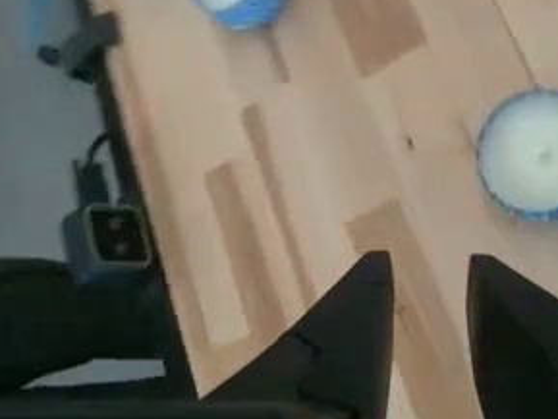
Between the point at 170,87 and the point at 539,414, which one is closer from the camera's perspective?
the point at 539,414

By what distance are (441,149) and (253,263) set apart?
139 millimetres

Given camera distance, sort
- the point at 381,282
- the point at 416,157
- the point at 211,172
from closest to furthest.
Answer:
the point at 381,282, the point at 416,157, the point at 211,172

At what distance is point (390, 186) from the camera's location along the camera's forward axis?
351 mm

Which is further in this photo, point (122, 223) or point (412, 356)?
point (122, 223)

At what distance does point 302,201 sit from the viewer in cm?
38.5

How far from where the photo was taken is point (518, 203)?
0.281 m

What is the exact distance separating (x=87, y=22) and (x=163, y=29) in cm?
7.8

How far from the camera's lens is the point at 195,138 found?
0.437 meters

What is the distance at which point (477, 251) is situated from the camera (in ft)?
1.052

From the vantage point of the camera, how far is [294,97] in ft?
1.289

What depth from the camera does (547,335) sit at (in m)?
0.070

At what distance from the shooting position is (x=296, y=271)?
1.261ft

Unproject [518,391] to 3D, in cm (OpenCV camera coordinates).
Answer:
(2.9, 2.2, 7.5)

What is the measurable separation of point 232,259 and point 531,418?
0.347 metres

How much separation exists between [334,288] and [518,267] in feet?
0.815

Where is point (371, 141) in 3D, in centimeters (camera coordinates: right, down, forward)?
(5.4, -3.9, 36.0)

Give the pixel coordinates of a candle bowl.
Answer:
[543,153]
